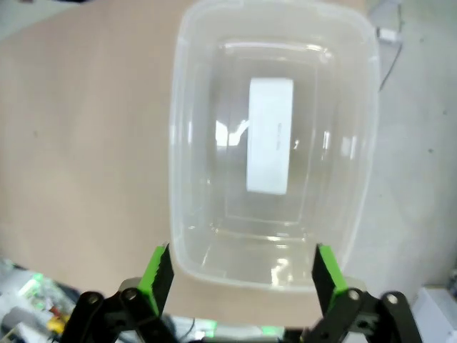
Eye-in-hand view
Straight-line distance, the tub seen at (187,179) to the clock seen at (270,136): 108 millimeters.
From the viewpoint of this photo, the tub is 303 millimeters away.
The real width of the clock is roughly 47 millimeters.
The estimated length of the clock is 132 millimeters.
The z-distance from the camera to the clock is 280 millimeters.
